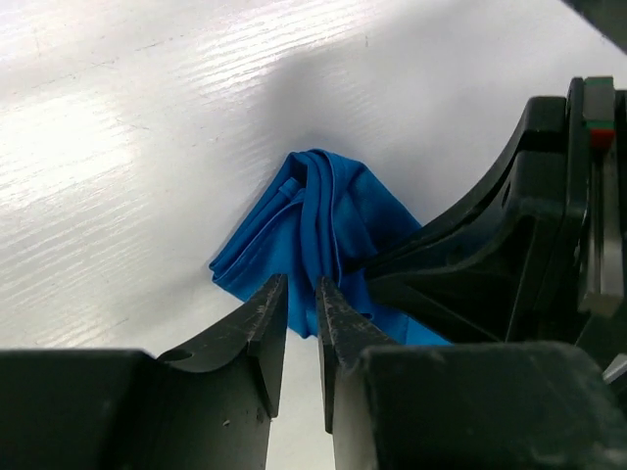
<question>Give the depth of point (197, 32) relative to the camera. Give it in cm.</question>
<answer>15.9 centimeters</answer>
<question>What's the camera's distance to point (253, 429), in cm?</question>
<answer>10.5 centimeters</answer>
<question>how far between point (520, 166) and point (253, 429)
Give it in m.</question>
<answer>0.101 meters</answer>
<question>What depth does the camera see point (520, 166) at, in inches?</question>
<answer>4.0 inches</answer>
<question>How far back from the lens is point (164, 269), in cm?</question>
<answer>17.8 centimeters</answer>
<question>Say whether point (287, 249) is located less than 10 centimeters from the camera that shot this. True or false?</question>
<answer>false</answer>
